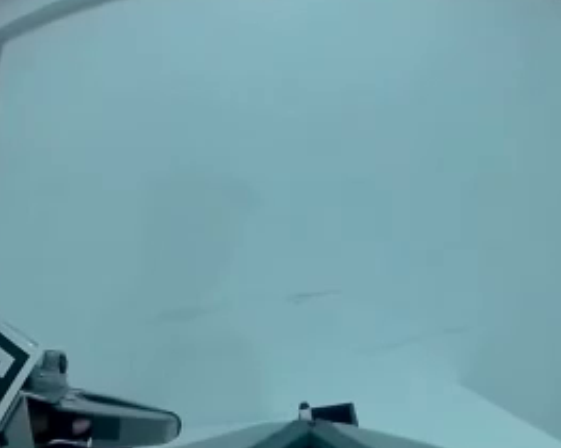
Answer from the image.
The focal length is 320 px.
Input: For this photo, is point <365, 220> or point <199, 45> closer to the camera?
Output: point <365, 220>
Input: What depth would a depth sensor at the camera report for point <559, 304>? Roughly is fine. Write numbers in words.
Output: seventy centimetres
Input: Next, the distance between point <276, 7> and point <440, 30>. Roughly is fine. Write numbers in words.
Output: fifty-two centimetres
Input: Any idea how far point <444, 114> is from point <559, 304>? Roughly is fine. Write numbers in words.
Output: sixty-four centimetres
Input: In this picture, how far from the camera is point <276, 7>? Roughly is fine. Write numbers in words.
Output: ninety-four centimetres
Input: Using depth, how far is point <199, 45> from point <365, 220>? Roughly is fine. Write numbers in words.
Output: seventy centimetres
